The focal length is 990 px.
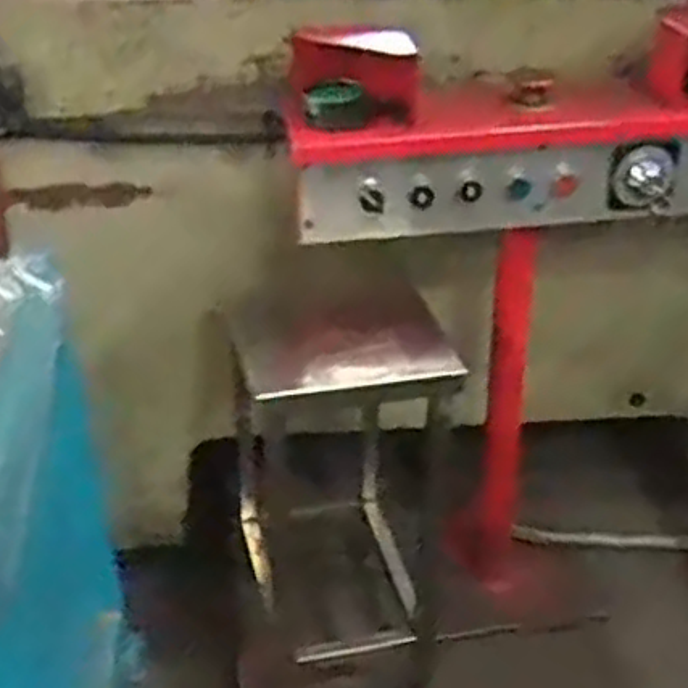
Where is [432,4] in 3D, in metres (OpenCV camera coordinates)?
(0.111, -0.423, 1.282)

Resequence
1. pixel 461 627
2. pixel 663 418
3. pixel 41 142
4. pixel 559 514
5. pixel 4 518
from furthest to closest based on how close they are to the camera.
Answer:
pixel 559 514 > pixel 663 418 > pixel 461 627 > pixel 41 142 > pixel 4 518

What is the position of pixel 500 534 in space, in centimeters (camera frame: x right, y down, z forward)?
(23.7, 28.9, 147.7)

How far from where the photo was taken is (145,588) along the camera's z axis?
1.53 meters

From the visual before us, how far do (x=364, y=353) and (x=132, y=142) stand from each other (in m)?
0.42

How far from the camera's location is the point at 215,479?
5.063 feet

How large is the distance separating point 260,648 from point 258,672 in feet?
0.12

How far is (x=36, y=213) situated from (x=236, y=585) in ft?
2.17

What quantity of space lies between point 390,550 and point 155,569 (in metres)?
0.38

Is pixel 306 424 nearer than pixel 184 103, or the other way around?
pixel 184 103

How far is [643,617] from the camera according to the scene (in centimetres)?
143.4

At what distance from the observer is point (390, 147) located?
1078 mm

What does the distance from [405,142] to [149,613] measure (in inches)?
34.01

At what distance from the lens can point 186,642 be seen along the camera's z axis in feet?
5.05

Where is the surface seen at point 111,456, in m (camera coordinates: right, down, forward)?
(-0.355, 0.174, 1.502)

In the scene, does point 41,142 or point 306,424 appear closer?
point 41,142

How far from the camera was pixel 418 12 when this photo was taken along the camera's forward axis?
4.226ft

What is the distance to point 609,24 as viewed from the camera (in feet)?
4.12

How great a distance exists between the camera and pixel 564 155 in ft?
3.73

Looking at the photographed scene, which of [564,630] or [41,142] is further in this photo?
[564,630]

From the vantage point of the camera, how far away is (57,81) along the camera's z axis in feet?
3.97

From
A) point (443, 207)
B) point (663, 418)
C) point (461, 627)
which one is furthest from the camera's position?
point (663, 418)

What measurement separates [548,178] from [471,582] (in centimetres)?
61.0
